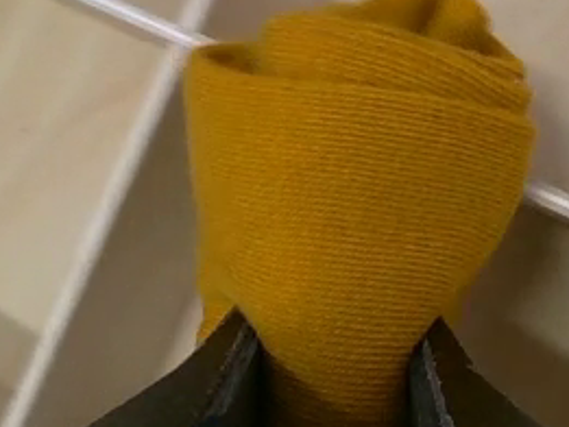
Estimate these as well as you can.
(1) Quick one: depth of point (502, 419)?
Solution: 9 centimetres
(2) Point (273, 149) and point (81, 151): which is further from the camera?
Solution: point (81, 151)
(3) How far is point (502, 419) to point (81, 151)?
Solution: 18 centimetres
